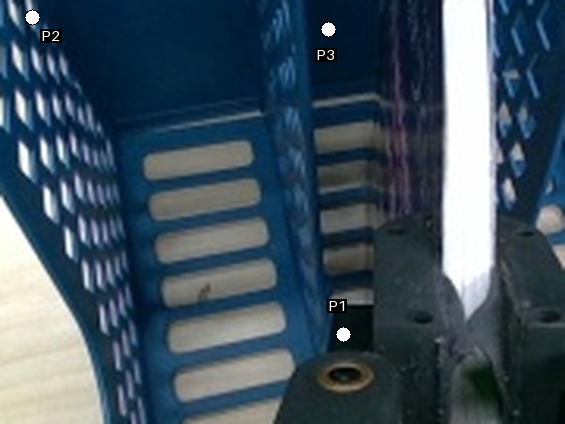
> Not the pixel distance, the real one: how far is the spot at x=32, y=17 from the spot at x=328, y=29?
Around 13.9cm.
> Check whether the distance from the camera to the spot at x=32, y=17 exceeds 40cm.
Nope.
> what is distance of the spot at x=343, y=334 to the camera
Around 9.2cm.
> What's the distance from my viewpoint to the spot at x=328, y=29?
Around 34.6cm.
